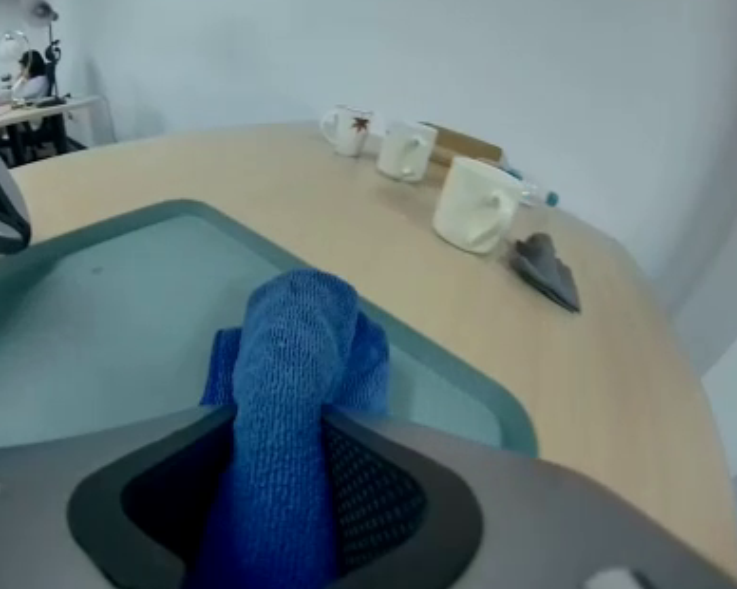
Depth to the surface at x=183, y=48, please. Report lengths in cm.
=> 89.2
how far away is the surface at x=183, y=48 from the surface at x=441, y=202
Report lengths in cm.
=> 151.3
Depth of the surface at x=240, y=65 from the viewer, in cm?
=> 85.8
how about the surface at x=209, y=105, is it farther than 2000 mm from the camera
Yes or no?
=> no
